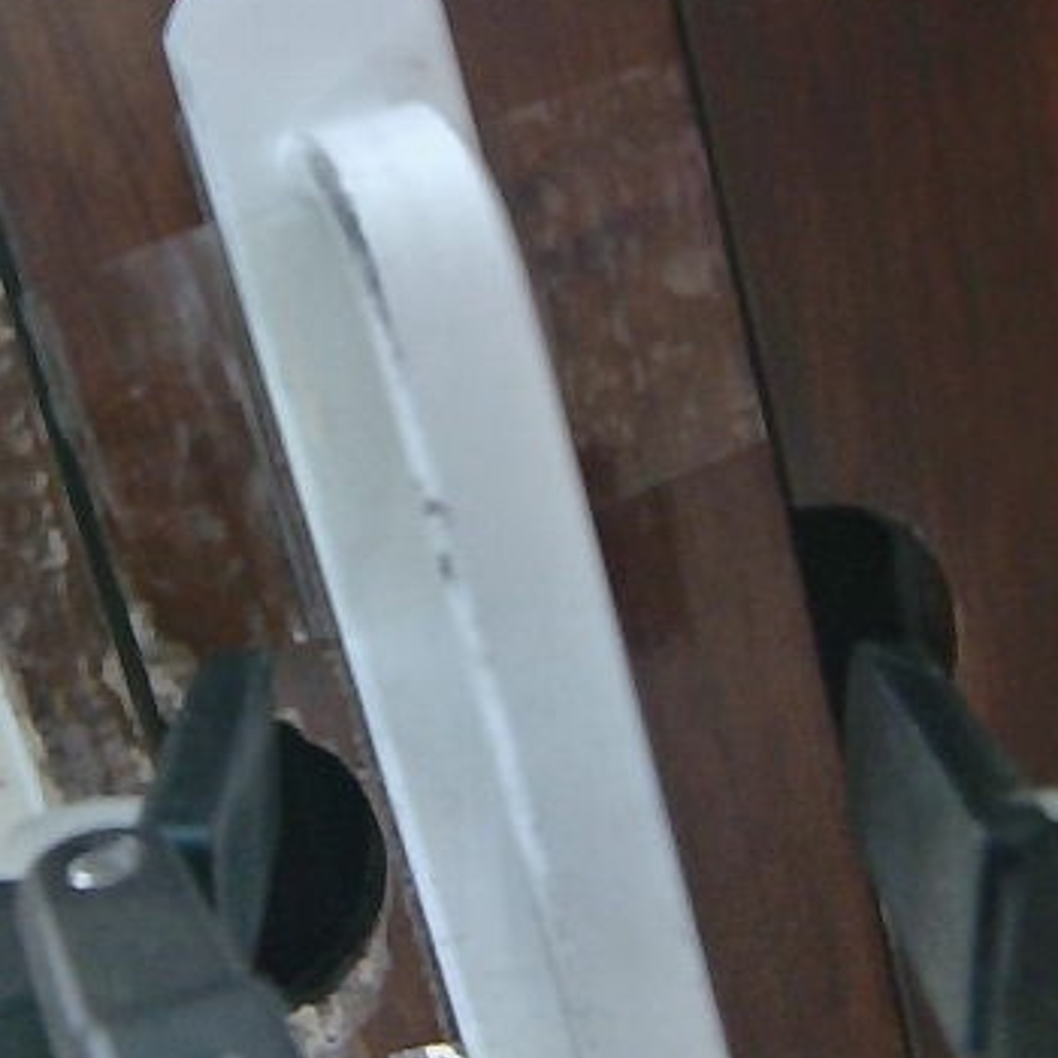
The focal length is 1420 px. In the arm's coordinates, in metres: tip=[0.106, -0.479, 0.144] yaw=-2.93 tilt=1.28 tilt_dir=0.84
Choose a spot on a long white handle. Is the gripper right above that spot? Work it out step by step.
Long white handle: at (352, 191)
Where the gripper would land: (562, 678)
Gap right in the picture ≈ -0.019 m
Gap up in the picture ≈ 0.060 m
Picture right, in the arm's axes = (cos(yaw), sin(yaw)) = (cos(-2.93), sin(-2.93)) = (-0.978, -0.210)
Picture up, in the arm's axes = (-sin(yaw), cos(yaw)) = (0.210, -0.978)
Move = gap right · picture right + gap up · picture up = -0.019 · (-0.978, -0.210) + 0.060 · (0.210, -0.978) = (0.031, -0.055) m
Goal = tip + move = (0.106, -0.479) + (0.031, -0.055) = (0.137, -0.534) m
Distance to move = √(0.031² + (-0.055)²) = 0.063 m
Lined up (within 0.02 m)? 0.063 ≥ 0.02, so no
